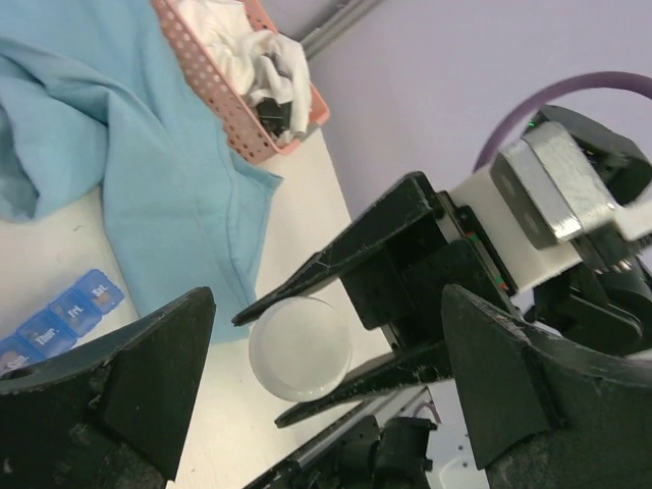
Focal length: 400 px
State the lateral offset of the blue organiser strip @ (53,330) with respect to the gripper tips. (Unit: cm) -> left by 22.7 centimetres
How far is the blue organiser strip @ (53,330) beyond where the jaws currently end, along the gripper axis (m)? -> 0.073 metres
